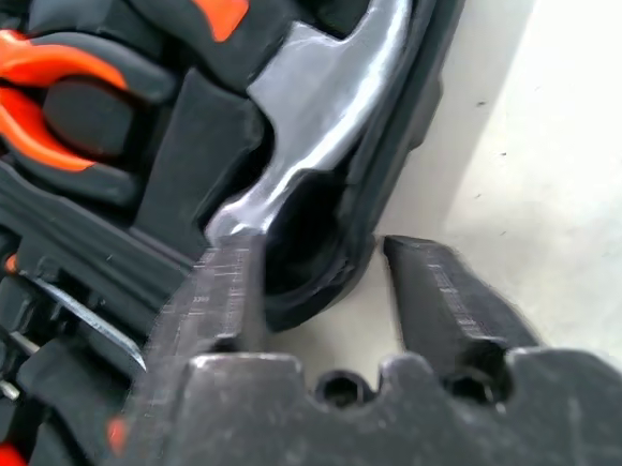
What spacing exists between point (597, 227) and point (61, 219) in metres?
0.16

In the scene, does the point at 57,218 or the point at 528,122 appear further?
the point at 57,218

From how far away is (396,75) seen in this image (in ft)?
0.34

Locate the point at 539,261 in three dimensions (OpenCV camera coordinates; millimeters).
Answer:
(59, 7, 111)

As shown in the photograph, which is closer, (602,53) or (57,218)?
(602,53)

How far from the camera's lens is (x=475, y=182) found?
11.7cm

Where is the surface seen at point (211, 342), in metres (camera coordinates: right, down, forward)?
(-0.015, 0.016, 0.063)

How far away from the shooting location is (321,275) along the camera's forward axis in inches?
4.34

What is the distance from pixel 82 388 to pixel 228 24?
12.1cm

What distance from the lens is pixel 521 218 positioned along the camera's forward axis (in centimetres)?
11.3

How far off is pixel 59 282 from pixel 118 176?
5.0cm

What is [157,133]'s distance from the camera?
13.8cm

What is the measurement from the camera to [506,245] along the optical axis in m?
0.11

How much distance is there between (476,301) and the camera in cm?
7.2

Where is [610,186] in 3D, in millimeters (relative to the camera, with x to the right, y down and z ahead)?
(74, -11, 107)

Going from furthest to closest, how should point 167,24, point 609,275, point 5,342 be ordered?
point 5,342 > point 167,24 > point 609,275

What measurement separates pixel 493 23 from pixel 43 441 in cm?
19.0

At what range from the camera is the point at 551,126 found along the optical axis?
0.369 ft

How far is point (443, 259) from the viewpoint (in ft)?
0.28

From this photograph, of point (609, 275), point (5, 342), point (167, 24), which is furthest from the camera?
point (5, 342)

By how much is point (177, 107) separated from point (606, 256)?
0.12 meters

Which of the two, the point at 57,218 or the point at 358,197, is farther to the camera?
the point at 57,218
